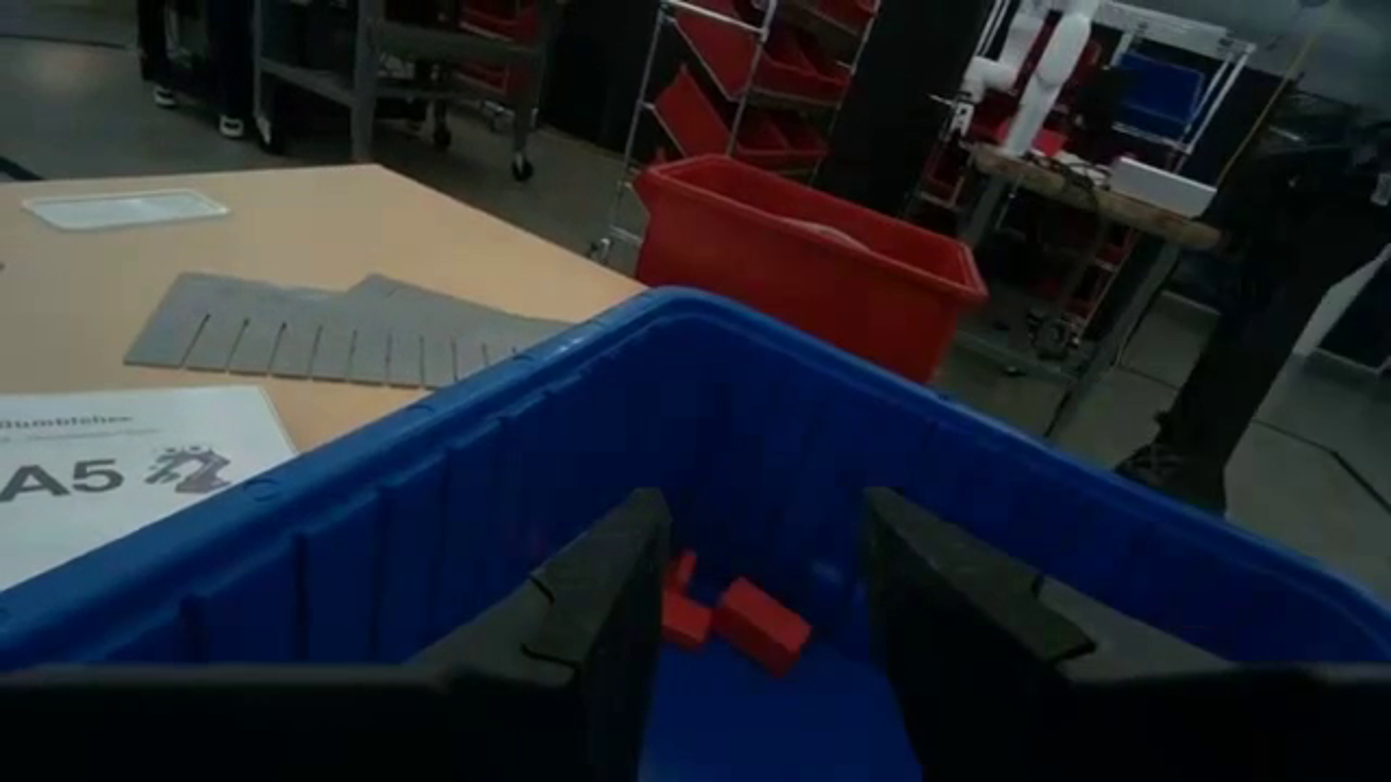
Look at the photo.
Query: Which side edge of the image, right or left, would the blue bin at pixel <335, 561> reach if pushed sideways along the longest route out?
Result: Right.
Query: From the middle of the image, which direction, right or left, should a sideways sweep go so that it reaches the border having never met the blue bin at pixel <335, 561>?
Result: Right.
